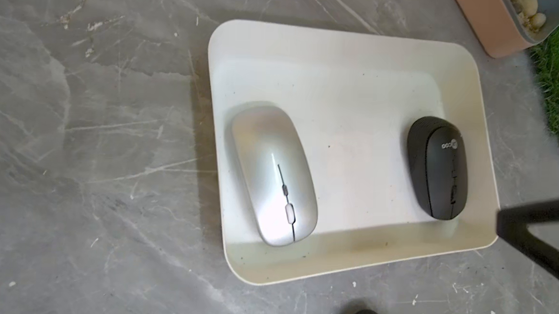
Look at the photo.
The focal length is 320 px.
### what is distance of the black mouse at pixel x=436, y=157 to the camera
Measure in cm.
31.2 cm.

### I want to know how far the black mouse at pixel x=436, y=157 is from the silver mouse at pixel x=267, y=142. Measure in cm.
17.2 cm.

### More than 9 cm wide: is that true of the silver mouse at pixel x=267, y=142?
No.

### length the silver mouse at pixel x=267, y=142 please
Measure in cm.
11.0 cm.

